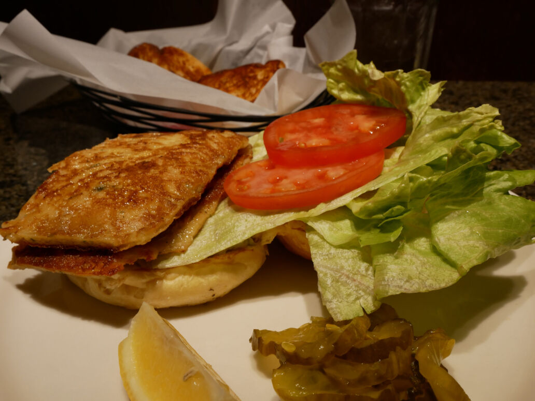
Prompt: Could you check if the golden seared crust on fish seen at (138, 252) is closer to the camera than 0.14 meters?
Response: no

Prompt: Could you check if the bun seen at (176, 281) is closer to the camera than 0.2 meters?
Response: no

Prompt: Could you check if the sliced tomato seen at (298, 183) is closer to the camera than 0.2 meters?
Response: no

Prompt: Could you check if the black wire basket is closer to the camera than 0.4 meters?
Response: no

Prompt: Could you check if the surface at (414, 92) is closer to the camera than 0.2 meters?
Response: no

